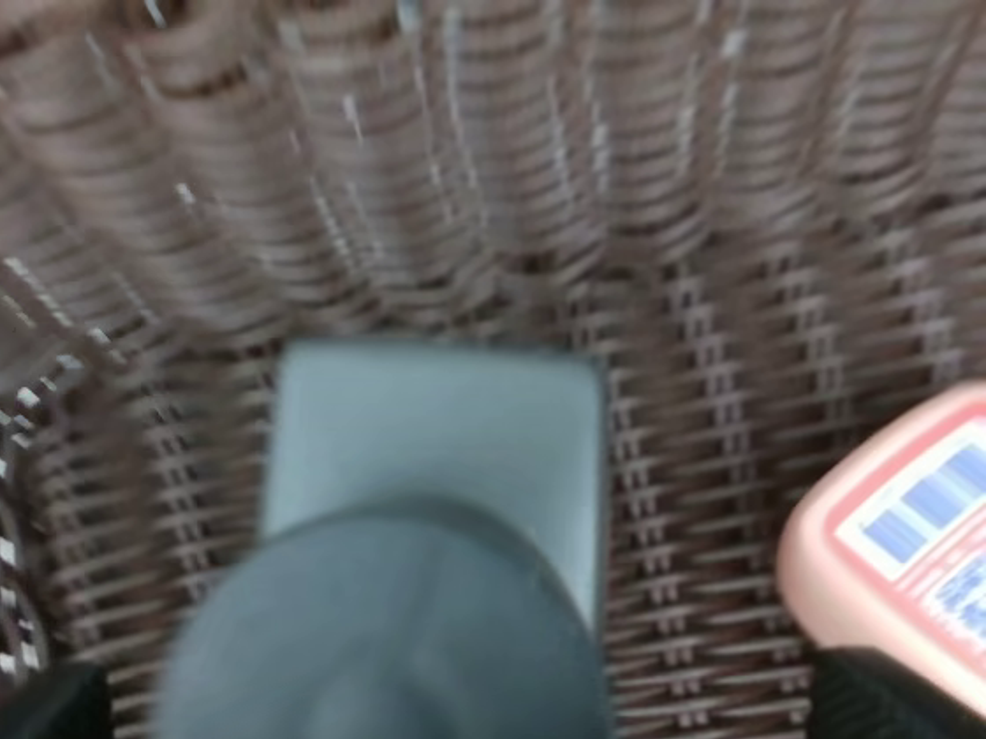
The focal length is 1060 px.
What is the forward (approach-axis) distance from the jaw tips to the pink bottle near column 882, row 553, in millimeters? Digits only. 40
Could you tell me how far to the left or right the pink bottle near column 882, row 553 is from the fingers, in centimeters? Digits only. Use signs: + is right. +7
